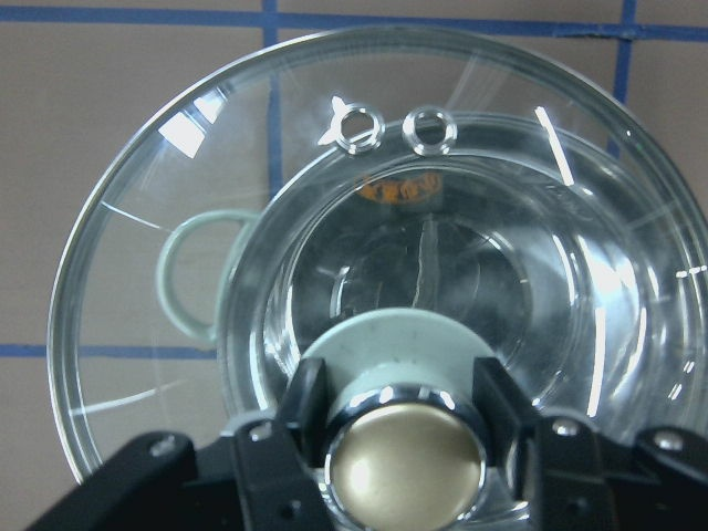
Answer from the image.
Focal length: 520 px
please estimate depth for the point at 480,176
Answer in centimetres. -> 23.2 cm
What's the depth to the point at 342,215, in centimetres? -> 25.1 cm
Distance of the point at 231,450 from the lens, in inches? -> 4.3 in
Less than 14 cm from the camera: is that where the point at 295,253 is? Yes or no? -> no
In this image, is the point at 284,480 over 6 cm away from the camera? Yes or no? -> yes
